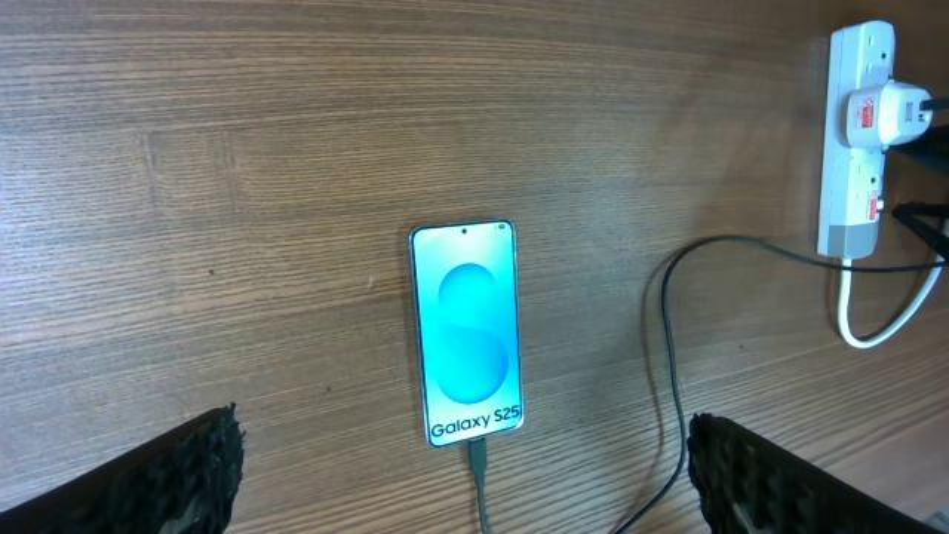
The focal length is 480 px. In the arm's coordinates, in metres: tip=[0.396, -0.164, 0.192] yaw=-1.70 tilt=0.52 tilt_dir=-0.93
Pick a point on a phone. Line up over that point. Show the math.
Phone: at (463, 252)
Spot straight below the gripper: (340, 291)
Offset right in the image ≈ 0.076 m
Offset up in the image ≈ 0.023 m
Image right, in the arm's axes = (cos(yaw), sin(yaw)) = (cos(-1.70), sin(-1.70)) = (-0.129, -0.992)
Image up, in the arm's axes = (-sin(yaw), cos(yaw)) = (0.992, -0.129)
Move = offset right * image right + offset up * image up = 0.076 * (-0.129, -0.992) + 0.023 * (0.992, -0.129) = (0.013, -0.078) m
New position = tip + move = (0.396, -0.164) + (0.013, -0.078) = (0.409, -0.242) m
Distance to move = sqrt(0.013^2 + (-0.078)^2) = 0.079 m
Already lined up (within 0.02 m)? 0.079 >= 0.02, so no
